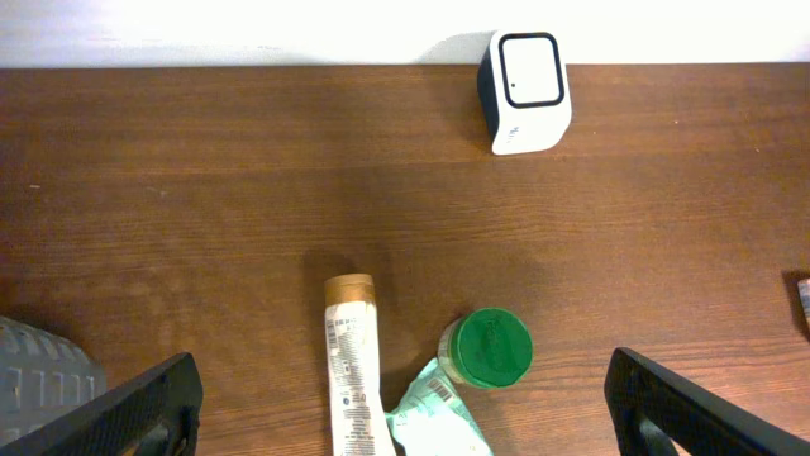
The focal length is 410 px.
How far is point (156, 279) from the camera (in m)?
0.41
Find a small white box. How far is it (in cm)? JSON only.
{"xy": [524, 94], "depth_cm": 46.1}
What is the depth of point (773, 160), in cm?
56.8
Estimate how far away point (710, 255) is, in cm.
50.1
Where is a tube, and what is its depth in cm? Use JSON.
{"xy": [361, 437], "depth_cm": 35.0}
